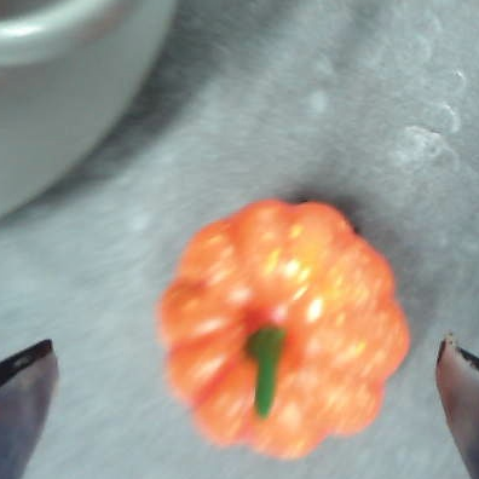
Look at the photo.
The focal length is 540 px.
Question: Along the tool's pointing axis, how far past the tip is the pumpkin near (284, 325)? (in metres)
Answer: 0.031 metres or so.

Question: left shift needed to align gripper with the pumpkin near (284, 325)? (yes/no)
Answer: No

